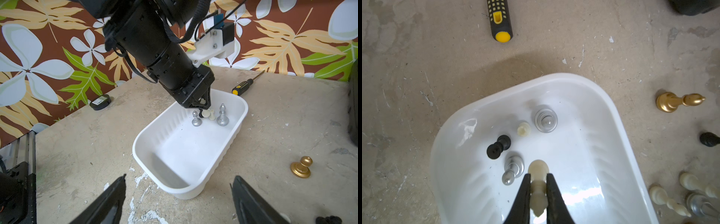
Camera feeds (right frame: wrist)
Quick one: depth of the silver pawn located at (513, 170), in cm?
Roughly 13.7 centimetres
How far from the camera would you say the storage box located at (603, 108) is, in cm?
Roughly 11.0 centimetres
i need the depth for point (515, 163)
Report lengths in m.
Roughly 0.157 metres
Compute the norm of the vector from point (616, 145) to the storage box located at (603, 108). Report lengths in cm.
Roughly 3.3 centimetres
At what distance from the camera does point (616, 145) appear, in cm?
Roughly 11.2 centimetres
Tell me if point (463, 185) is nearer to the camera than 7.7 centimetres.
No
